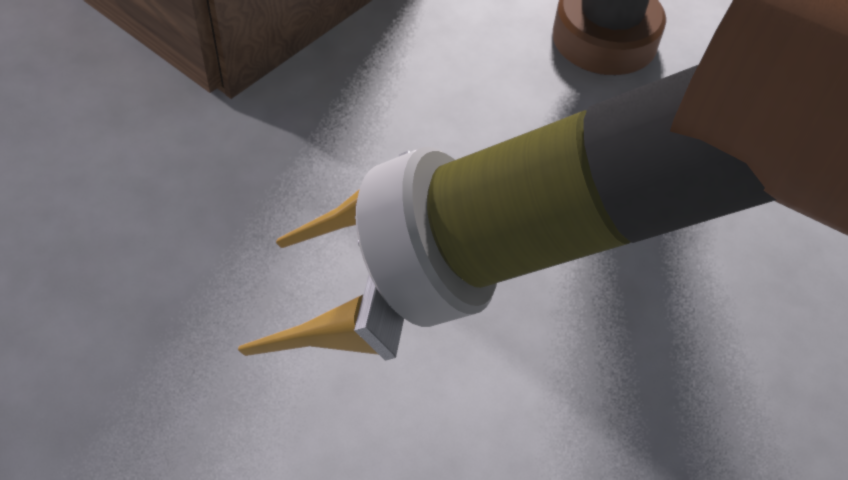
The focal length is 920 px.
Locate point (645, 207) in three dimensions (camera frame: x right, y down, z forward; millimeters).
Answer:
(73, -11, 301)

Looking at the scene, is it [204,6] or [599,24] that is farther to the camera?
[599,24]

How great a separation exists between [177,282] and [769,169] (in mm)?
425

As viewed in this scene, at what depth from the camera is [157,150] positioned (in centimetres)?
67.0

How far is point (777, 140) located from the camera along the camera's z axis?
270 millimetres

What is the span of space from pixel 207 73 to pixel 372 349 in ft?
1.307

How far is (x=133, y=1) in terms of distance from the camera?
685 mm

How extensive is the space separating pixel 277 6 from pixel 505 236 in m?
0.422

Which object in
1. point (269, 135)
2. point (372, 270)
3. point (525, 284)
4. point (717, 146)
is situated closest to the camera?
point (717, 146)

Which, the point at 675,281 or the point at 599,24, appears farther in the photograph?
the point at 599,24

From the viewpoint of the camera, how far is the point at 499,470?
0.539 m

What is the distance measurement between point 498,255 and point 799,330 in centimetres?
35.9

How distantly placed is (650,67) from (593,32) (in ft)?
0.211

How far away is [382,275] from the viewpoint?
338 millimetres

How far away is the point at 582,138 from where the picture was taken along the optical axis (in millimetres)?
310

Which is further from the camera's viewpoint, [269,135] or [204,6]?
[269,135]

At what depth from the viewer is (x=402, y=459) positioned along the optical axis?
0.540 metres

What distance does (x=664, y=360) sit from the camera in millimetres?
587

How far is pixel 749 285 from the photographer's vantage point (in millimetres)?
625

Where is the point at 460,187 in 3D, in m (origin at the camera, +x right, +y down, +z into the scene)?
(0.013, -0.019, 0.331)

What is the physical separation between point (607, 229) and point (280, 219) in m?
0.366

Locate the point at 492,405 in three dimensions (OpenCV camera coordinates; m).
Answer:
(0.042, 0.102, 0.563)

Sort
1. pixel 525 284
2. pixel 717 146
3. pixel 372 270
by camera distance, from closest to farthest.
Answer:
pixel 717 146, pixel 372 270, pixel 525 284
